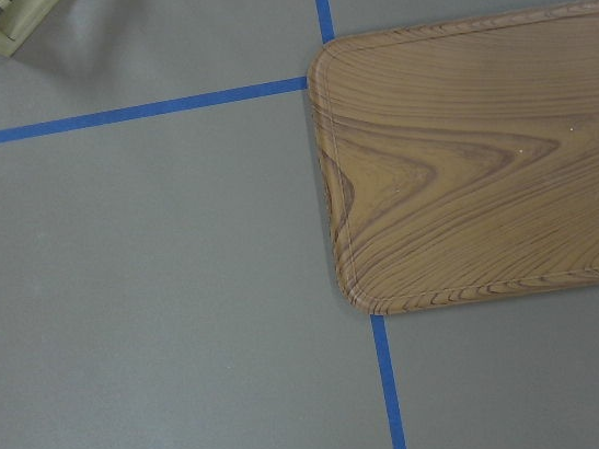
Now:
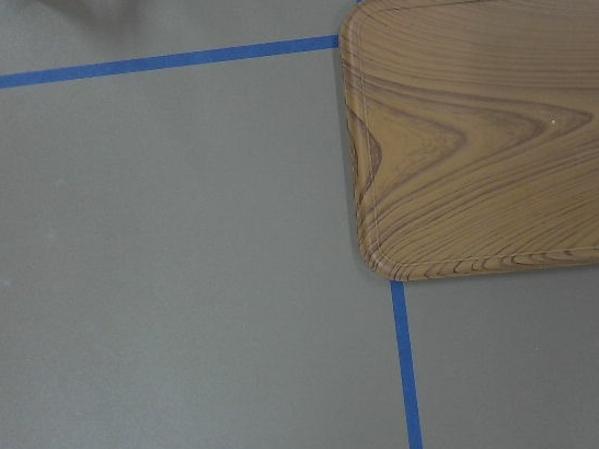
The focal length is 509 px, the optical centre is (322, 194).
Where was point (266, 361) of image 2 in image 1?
[253, 401]
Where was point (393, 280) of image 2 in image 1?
[373, 315]
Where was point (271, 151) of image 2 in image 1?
[246, 194]
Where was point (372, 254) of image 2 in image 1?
[350, 290]
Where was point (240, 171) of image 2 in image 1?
[217, 215]
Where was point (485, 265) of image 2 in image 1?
[462, 295]
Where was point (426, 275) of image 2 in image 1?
[404, 308]
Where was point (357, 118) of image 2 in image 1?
[328, 158]
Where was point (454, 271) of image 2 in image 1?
[432, 302]
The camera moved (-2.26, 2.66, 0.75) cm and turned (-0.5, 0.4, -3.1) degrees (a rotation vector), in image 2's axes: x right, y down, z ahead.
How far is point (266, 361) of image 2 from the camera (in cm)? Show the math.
Match in image 1: (253, 401)
Lens distortion: small
Corrected for the turn = (253, 401) rotated by (0.5, -0.4, 3.1) degrees = (239, 392)
Shift in y = 392 − 361 = 31 px
Pixels from centre = 392 − 194 = 198 px
Depth = (focal length × move down − pixels from centre × move ahead) / shift = (509 × 2.66 − 198 × 0.75) / 31 = (1353.94 − 148.5) / 31 = 1205.44 / 31 = 38.9 cm
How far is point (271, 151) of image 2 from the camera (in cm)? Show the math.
Match in image 1: (246, 194)
Lens distortion: small
Corrected for the turn = (246, 194) rotated by (0.5, -0.4, 3.1) degrees = (243, 185)
Shift in y = 185 − 151 = 34 px
Pixels from centre = 185 − 194 = -9 px
Depth = (focal length × move down − pixels from centre × move ahead) / shift = (509 × 2.66 − (-9) × 0.75) / 34 = (1353.94 − (-6.75)) / 34 = 1360.69 / 34 = 40.0 cm
